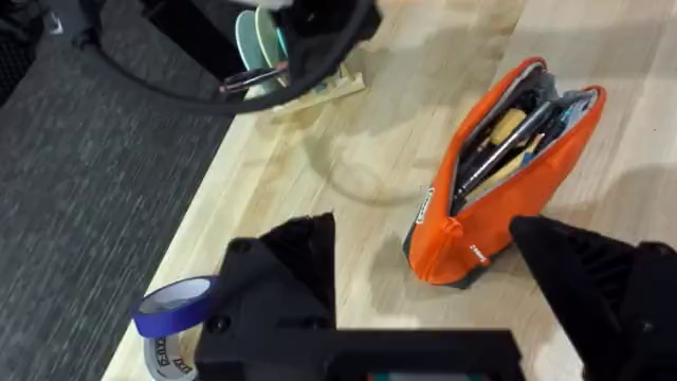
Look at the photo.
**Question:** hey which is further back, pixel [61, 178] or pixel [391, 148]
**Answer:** Looks like pixel [61, 178].

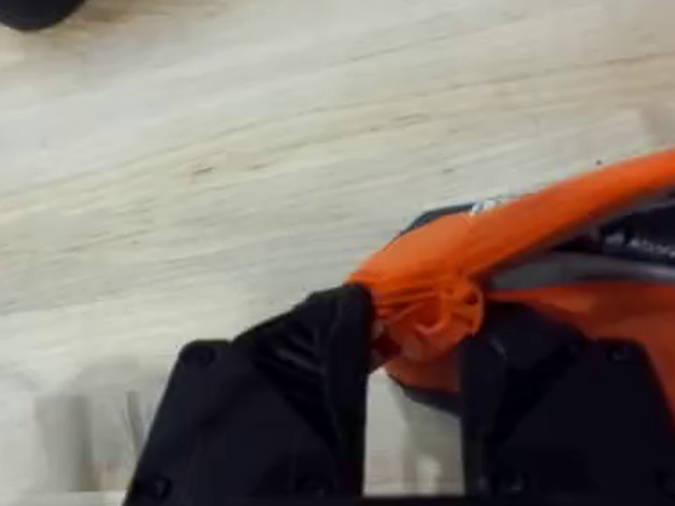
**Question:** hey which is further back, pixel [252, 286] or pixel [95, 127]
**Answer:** Looks like pixel [95, 127].

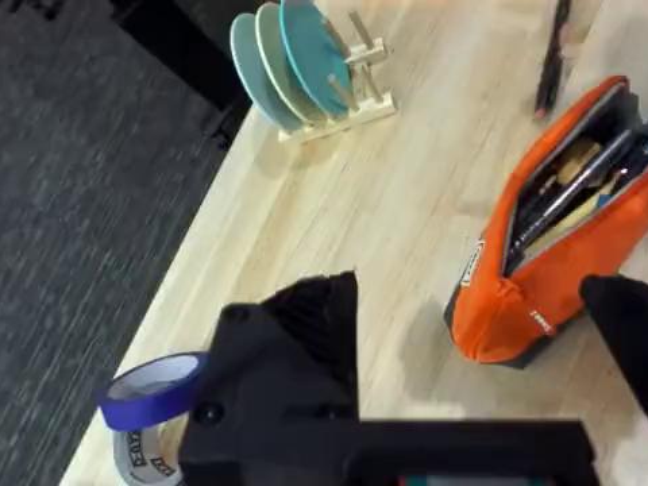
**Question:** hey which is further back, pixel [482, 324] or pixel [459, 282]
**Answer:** Looks like pixel [459, 282].

